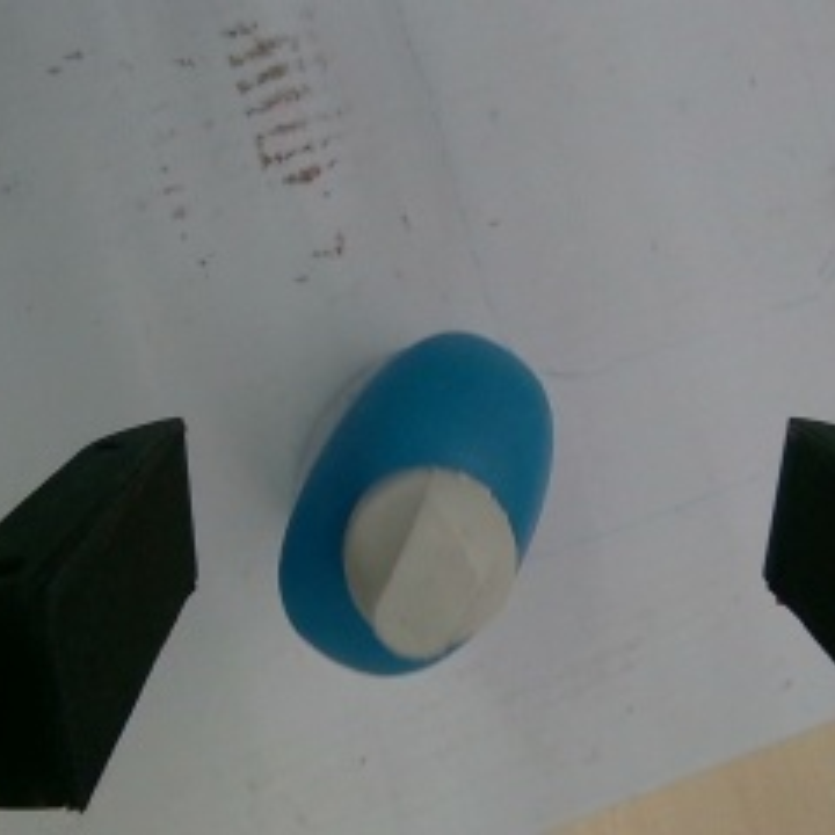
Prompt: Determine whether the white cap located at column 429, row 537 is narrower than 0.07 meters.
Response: yes

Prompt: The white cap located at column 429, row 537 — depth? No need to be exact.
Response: 0.14 meters from the camera.

